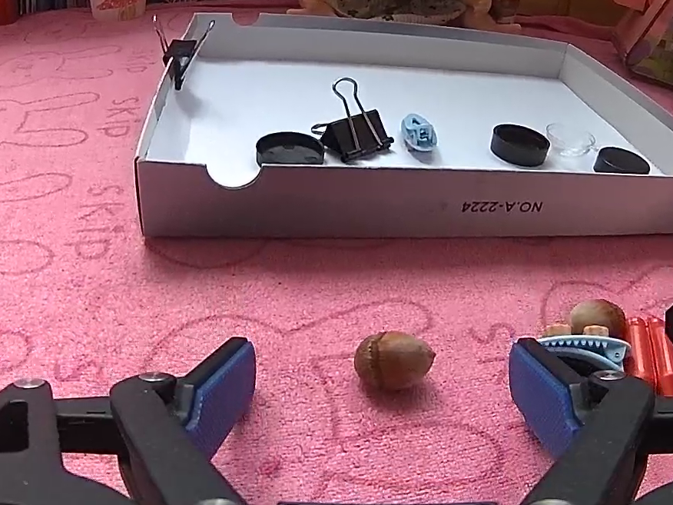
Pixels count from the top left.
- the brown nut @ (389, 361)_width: 24 millimeters
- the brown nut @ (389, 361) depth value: 165 millimeters
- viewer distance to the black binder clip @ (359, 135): 290 millimeters
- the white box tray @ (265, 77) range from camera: 373 millimeters
